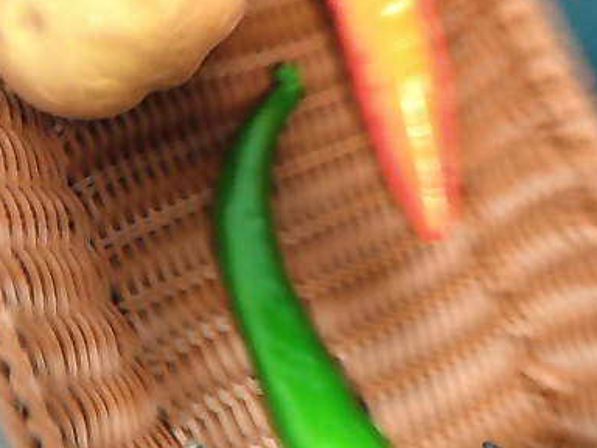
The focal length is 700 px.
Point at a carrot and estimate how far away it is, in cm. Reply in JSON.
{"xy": [403, 77], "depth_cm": 23.2}
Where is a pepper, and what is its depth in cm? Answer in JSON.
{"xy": [293, 343], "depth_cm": 21.9}
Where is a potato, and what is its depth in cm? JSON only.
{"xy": [106, 21], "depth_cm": 20.7}
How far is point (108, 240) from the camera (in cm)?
24.2
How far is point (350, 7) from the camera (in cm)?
23.1
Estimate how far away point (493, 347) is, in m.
0.26
